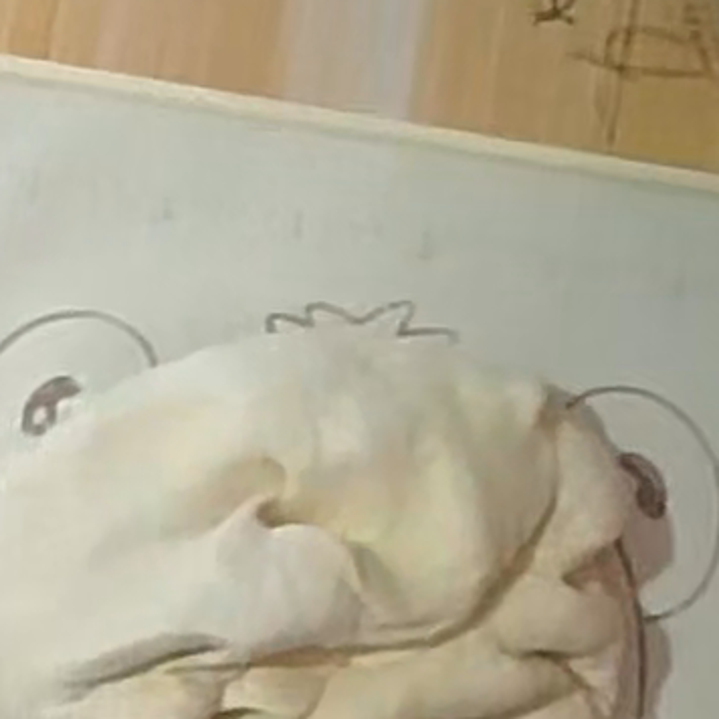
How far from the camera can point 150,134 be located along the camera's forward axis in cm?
52.3

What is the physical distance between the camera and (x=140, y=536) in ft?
1.479

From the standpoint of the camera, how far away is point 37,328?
52.5 centimetres

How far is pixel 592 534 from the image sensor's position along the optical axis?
498 millimetres

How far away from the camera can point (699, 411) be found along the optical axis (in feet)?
1.781

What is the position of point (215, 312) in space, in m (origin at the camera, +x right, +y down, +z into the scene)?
(-0.053, -0.017, 0.528)

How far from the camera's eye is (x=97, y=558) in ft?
1.470

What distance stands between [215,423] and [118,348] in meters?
0.076

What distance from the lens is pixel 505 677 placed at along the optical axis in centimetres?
46.3

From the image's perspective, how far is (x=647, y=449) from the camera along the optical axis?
21.30 inches

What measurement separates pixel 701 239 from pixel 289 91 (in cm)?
16.3

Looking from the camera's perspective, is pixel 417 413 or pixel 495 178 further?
pixel 495 178

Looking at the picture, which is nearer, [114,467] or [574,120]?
[114,467]

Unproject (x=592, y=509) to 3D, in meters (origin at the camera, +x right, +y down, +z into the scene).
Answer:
(0.080, 0.051, 0.499)

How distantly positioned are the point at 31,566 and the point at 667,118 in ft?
0.923

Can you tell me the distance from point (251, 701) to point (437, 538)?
7.7cm

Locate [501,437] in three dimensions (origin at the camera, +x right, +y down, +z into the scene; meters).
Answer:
(0.047, 0.025, 0.481)

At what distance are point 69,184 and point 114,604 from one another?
0.164 meters

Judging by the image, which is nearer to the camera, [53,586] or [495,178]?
[53,586]

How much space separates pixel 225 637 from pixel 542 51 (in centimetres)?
25.1

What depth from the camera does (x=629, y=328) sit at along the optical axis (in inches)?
21.32
